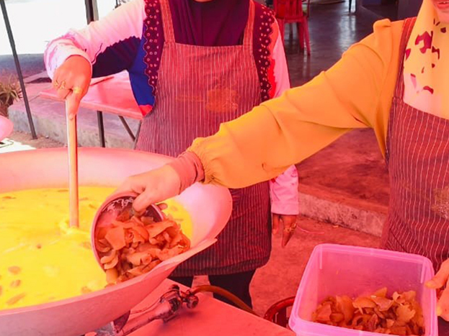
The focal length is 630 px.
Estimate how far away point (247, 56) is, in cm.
170.8
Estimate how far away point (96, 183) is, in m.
1.341
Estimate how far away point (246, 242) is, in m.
1.745
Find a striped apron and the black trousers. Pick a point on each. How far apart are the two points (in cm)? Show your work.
Striped apron: pixel (198, 116), depth ≈ 171.6 cm
Black trousers: pixel (226, 283), depth ≈ 178.1 cm
Difference across the image ≈ 48.3 cm
Depth difference = 178.1 − 171.6 = 6.5 cm
Distance = √(difference across the image² + depth difference²) = √(48.3² + 6.5²) = 48.7 cm
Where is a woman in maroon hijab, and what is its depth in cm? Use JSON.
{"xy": [197, 77], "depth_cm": 170.3}
